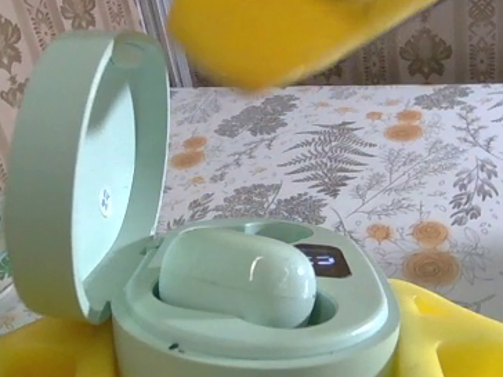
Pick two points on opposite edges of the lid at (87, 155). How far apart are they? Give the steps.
Actual size ≈ 3.5 cm
Edge pixels: (68, 318), (103, 33)
Apparent size = √((103 − 68)² + (318 − 33)²) = 287 px
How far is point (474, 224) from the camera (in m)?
0.419
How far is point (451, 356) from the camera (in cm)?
6.8
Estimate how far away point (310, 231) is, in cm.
9.6
